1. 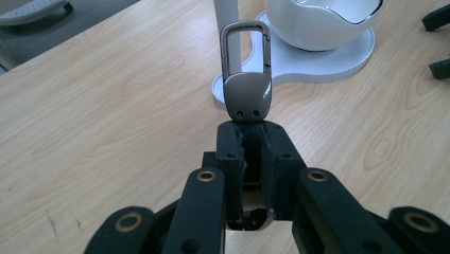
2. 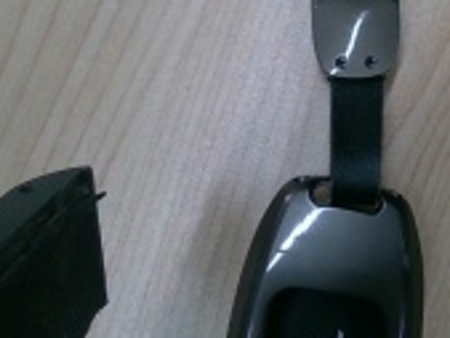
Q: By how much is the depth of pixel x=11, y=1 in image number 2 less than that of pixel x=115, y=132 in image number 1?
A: 125 mm
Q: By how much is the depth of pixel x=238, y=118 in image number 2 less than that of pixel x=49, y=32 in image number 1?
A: 1333 mm
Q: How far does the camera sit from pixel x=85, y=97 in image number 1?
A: 316 mm
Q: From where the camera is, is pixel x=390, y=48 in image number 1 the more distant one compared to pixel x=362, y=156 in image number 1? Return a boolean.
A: true
